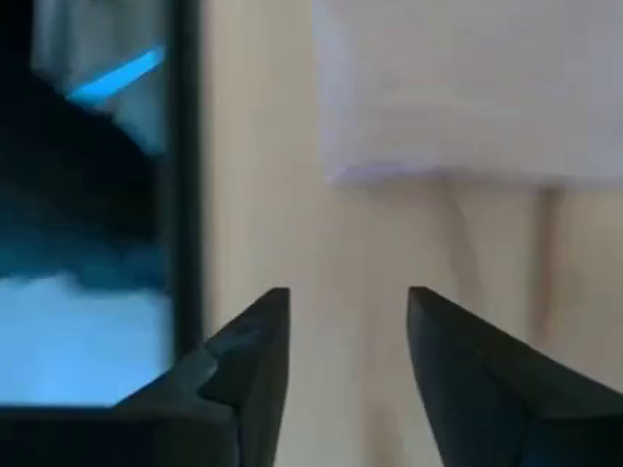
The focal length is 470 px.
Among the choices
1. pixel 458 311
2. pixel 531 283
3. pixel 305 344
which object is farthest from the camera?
pixel 305 344

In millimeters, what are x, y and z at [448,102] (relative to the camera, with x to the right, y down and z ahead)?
(37, -36, 127)

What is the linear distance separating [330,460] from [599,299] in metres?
0.09

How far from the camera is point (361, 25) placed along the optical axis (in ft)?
0.44

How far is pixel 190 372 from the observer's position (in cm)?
6.3

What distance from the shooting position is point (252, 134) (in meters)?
0.15

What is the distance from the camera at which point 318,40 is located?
0.456 feet

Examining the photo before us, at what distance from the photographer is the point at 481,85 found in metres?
0.12

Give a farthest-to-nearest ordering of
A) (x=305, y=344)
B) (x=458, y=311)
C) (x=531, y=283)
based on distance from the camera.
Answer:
(x=305, y=344) > (x=531, y=283) > (x=458, y=311)

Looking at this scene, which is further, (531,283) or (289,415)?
(289,415)

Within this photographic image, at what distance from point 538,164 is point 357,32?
6.3 centimetres

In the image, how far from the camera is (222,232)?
0.15m

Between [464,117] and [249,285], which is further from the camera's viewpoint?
[249,285]

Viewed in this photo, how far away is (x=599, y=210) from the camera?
0.12 metres

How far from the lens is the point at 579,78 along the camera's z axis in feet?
0.38

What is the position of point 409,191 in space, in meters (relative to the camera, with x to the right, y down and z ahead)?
(0.028, -0.012, 0.131)

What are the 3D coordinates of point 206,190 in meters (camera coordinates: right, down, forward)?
(-0.035, -0.015, 0.156)

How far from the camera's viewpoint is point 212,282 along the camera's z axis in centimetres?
15.6

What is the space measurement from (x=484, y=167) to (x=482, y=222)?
15 mm

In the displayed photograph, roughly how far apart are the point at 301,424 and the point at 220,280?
0.173ft

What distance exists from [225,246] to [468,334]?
0.10m

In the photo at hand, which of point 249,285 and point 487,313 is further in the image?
point 249,285

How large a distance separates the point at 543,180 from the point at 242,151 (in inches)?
3.49
